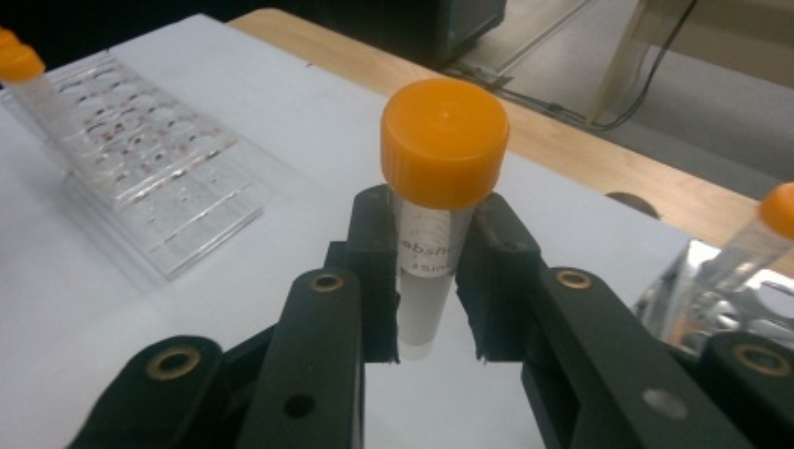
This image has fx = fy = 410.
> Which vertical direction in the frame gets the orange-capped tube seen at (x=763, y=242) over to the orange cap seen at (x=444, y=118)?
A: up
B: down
A
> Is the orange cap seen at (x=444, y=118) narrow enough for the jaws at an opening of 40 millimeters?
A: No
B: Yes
B
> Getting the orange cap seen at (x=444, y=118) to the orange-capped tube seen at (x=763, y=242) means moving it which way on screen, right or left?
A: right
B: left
A
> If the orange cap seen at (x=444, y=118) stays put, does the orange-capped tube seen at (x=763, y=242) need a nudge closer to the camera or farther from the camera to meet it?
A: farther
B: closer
B
